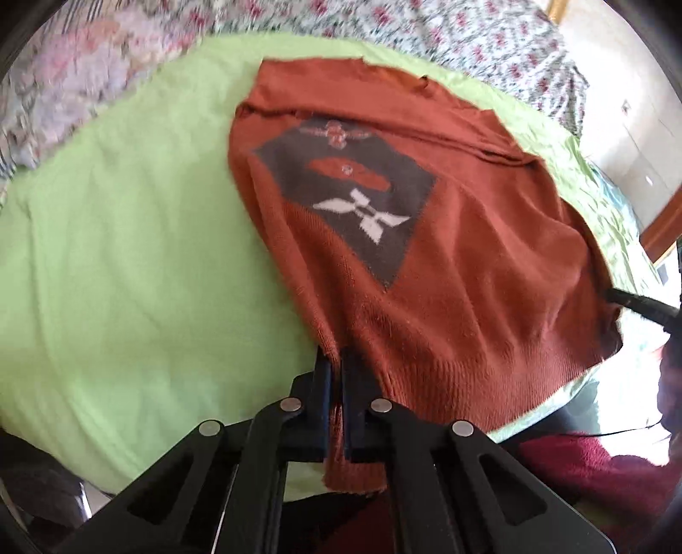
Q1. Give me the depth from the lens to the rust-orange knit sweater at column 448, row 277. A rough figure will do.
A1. 168 millimetres

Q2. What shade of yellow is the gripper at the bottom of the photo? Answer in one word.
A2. Black

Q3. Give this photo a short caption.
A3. Robot grippers handling a knit sweater

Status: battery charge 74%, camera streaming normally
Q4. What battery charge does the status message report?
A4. The battery charge is reported as 74%.

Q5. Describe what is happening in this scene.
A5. A rust-orange knit sweater with a dark patterned panel is spread out on a light green sheet, with floral fabric behind it. A black gripper in the foreground is at the garment's lower edge, and another dark gripper tip reaches in from the right near the garment's other side.

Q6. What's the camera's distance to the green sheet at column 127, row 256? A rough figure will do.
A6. 166 millimetres

